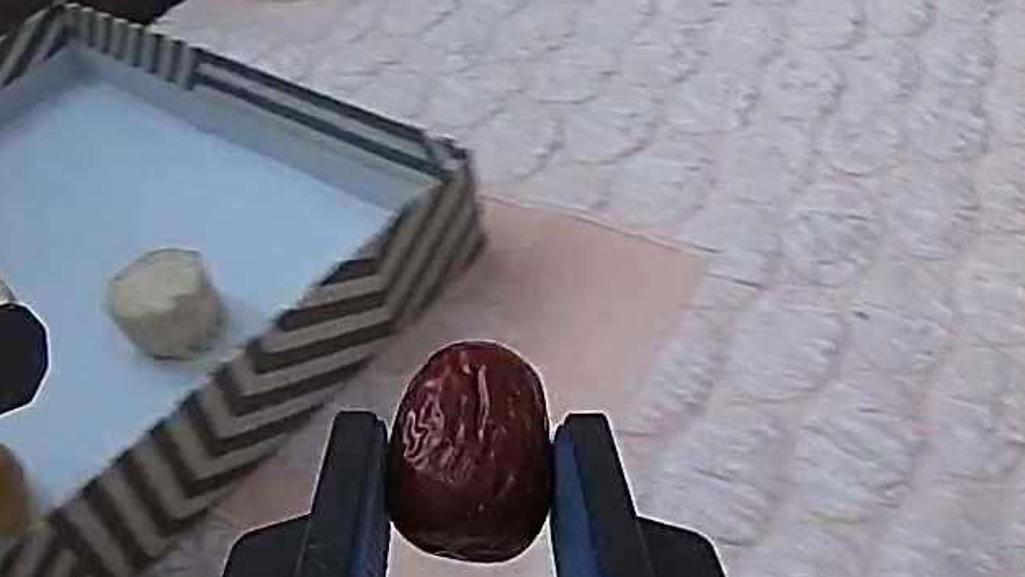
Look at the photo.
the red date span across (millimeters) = 19
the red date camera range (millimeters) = 114
